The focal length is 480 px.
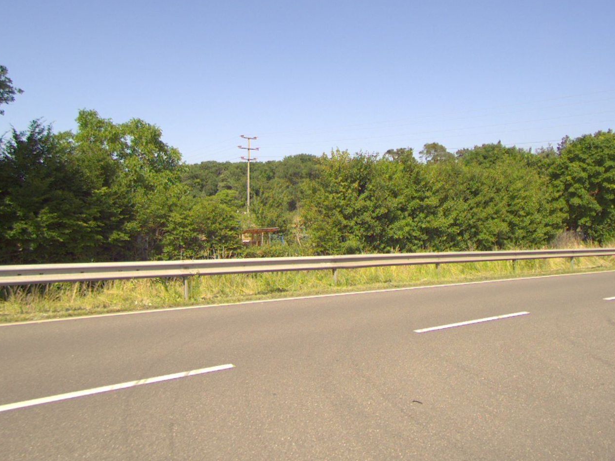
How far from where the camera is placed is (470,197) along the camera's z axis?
1214 inches

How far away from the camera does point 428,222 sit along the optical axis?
27.8 m

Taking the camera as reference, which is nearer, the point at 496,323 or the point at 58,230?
the point at 496,323

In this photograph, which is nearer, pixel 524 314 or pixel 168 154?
pixel 524 314

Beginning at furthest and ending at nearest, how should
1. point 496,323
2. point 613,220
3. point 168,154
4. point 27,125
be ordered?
1. point 613,220
2. point 168,154
3. point 27,125
4. point 496,323

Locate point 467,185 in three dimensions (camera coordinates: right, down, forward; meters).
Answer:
(9.97, -2.73, 31.28)

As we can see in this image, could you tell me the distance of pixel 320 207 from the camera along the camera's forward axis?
25890 mm

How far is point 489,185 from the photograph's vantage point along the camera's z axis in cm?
3318

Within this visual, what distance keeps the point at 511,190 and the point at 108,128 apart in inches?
991

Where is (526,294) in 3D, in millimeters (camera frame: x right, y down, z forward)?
(4703, 1320, 10931)

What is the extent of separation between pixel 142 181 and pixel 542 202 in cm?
2738

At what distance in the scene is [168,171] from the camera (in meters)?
23.5

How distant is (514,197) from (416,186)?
834cm

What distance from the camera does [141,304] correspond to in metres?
8.37

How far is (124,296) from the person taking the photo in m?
10.4

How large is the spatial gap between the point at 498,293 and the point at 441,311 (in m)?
3.17

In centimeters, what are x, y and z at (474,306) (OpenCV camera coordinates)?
(300, 132, 905)

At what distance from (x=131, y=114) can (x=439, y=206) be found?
1804 cm

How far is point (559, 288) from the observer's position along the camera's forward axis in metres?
12.0

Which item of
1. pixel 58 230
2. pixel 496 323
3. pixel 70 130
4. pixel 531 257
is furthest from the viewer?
pixel 70 130

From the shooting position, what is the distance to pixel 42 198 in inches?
637

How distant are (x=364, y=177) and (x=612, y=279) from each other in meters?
13.3

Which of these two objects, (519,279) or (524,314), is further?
(519,279)
